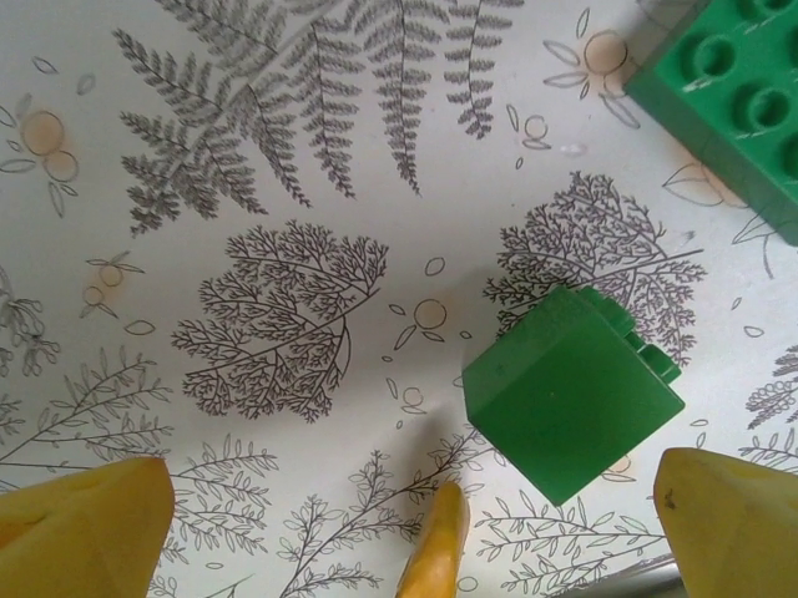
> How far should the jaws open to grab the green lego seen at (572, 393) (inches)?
1.8
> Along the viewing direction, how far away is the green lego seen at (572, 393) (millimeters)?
112
